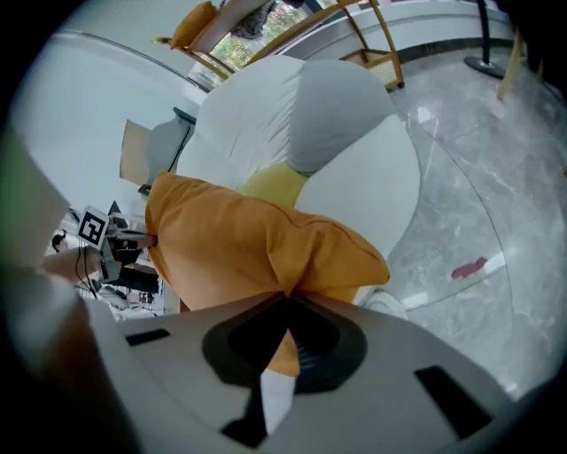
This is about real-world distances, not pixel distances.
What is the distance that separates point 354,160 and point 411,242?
269mm

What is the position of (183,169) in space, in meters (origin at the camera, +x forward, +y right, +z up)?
(0.457, -0.441, 0.244)

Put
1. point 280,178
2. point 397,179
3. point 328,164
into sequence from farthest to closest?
1. point 280,178
2. point 328,164
3. point 397,179

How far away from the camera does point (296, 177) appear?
0.368 m

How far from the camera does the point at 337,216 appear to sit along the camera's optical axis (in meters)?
0.244

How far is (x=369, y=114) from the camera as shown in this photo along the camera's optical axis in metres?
0.200

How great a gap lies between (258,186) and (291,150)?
0.518 feet

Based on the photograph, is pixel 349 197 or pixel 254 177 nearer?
pixel 349 197

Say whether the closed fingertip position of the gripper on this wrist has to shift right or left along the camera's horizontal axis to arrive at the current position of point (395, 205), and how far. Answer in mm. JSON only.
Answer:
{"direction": "right", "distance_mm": 196}

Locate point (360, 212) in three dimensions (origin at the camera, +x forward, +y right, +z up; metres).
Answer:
(0.221, 0.128, 0.027)

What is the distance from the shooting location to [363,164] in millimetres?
219

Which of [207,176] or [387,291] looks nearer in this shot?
[387,291]

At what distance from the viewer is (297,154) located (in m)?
0.350

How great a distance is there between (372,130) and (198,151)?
0.592m

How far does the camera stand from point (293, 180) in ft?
1.205

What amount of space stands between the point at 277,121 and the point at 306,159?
0.162 metres

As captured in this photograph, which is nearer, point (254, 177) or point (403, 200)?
point (403, 200)

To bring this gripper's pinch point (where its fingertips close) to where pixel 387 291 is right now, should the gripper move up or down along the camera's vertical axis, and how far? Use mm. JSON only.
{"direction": "down", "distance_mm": 119}

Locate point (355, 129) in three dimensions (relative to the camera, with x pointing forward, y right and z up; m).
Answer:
(0.228, 0.142, 0.206)

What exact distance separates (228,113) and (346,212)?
49.9 centimetres

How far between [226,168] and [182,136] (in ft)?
1.861

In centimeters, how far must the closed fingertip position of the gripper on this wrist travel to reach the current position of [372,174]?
23.8

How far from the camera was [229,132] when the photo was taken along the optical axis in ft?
1.322

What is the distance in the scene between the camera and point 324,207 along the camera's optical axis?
264 millimetres

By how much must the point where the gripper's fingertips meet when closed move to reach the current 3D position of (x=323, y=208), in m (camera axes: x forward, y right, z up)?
(0.158, 0.079, 0.091)

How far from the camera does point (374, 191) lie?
20.7 centimetres

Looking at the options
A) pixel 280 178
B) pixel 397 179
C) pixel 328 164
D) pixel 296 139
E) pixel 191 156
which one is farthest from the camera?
pixel 191 156
